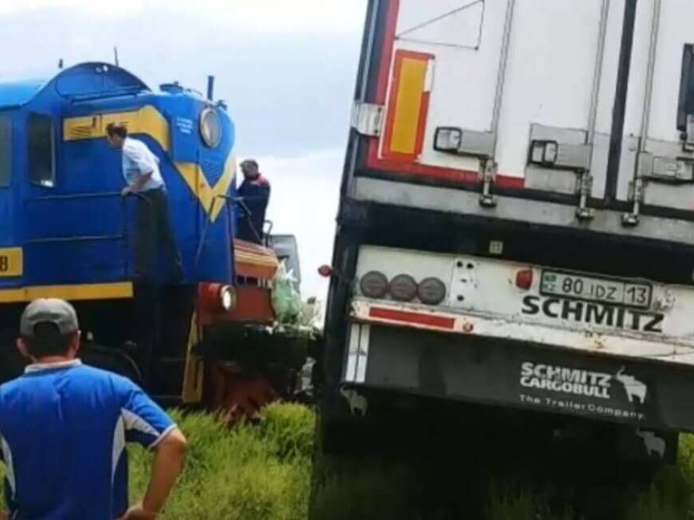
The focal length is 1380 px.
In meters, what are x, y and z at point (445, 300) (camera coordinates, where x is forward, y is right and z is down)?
(6.30, 0.45, 0.18)

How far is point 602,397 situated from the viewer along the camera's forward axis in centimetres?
628

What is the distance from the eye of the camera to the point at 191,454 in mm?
8635

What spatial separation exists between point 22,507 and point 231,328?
24.3 ft

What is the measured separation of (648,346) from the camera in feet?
20.5

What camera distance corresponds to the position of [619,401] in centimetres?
629

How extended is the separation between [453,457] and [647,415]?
2.74m

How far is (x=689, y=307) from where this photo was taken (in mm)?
6326

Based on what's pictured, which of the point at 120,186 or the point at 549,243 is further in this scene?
the point at 120,186

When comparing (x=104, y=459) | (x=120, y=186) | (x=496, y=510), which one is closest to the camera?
(x=104, y=459)

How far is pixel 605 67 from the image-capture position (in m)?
6.48

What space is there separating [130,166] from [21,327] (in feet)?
22.5

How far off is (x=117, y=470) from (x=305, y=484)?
417 cm

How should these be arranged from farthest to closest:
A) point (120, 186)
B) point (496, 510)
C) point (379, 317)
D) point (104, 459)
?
point (120, 186) → point (496, 510) → point (379, 317) → point (104, 459)

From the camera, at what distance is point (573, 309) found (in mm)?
6368

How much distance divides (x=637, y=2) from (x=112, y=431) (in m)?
3.73

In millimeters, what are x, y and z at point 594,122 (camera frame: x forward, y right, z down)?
(6464, 1154, -641)

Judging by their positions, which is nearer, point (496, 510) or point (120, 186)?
point (496, 510)

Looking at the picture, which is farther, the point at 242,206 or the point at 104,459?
the point at 242,206

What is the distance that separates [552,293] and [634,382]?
0.55m

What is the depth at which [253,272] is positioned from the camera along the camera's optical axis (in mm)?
12889

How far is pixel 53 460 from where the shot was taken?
3.87 m

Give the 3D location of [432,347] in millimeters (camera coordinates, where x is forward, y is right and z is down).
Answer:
(6277, 387, 398)
